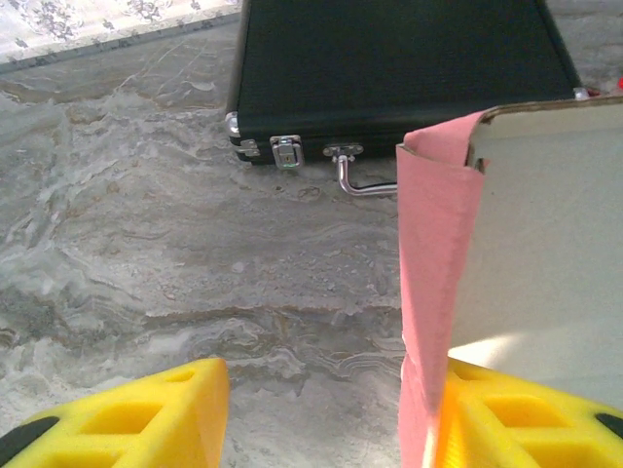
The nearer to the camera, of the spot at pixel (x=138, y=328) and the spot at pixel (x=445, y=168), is the spot at pixel (x=445, y=168).
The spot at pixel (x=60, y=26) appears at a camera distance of 483 mm.
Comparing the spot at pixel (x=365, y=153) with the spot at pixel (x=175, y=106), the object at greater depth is the spot at pixel (x=175, y=106).
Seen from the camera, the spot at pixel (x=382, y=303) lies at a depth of 304 mm.
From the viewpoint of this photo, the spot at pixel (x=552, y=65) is 313 mm away.
